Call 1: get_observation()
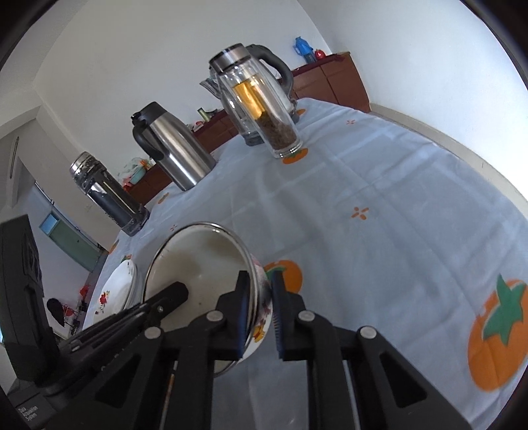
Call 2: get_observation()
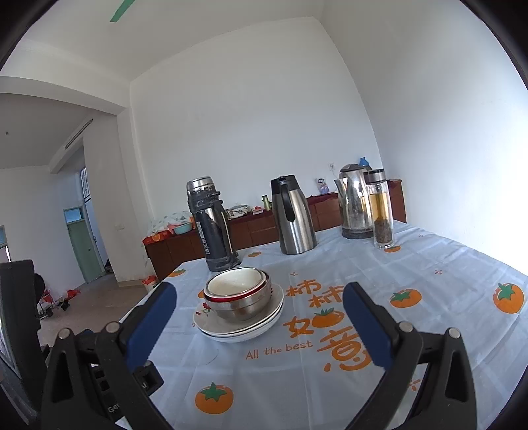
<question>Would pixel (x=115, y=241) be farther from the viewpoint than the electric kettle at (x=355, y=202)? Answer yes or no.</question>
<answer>yes</answer>
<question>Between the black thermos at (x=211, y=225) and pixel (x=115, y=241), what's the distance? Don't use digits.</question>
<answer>three hundred sixty-four centimetres</answer>
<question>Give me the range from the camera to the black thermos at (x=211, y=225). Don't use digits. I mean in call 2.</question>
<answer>sixty-seven centimetres</answer>
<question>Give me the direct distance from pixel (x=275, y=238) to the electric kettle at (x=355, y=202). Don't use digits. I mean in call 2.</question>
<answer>one hundred seventy-nine centimetres</answer>
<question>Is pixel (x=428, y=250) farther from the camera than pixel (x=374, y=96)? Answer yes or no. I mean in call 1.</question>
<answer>no</answer>
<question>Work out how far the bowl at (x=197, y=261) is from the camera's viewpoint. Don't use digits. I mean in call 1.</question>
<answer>sixteen centimetres</answer>
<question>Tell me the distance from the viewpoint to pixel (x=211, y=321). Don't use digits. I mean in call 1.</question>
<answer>seven centimetres</answer>
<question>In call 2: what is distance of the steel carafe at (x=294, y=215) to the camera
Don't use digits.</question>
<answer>sixty-one centimetres</answer>
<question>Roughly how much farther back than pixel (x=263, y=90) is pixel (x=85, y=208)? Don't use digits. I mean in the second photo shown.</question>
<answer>one hundred ninety-nine centimetres</answer>
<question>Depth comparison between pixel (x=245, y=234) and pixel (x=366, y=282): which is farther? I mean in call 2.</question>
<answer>pixel (x=245, y=234)</answer>
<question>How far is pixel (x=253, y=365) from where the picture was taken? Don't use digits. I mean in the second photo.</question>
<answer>twenty-five centimetres</answer>
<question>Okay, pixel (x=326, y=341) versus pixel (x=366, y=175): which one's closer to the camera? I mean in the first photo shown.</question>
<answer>pixel (x=326, y=341)</answer>
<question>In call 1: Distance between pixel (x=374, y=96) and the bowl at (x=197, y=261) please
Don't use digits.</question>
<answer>two hundred forty-three centimetres</answer>
